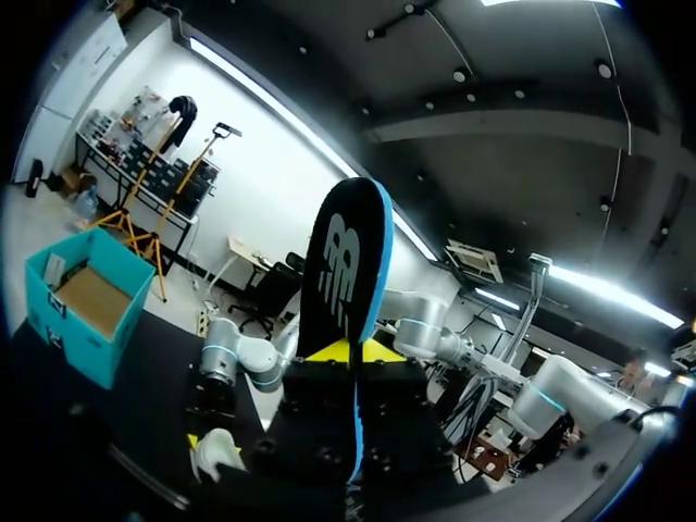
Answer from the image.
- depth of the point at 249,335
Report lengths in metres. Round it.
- Approximately 2.38 metres.
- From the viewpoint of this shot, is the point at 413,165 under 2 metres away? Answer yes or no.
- no
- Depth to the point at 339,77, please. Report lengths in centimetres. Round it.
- It's about 267 centimetres away.
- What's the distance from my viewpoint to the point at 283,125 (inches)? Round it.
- 116 inches from the camera.
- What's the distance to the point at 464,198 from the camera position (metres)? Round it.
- Looks like 3.81 metres.
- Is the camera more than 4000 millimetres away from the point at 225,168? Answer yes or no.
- no
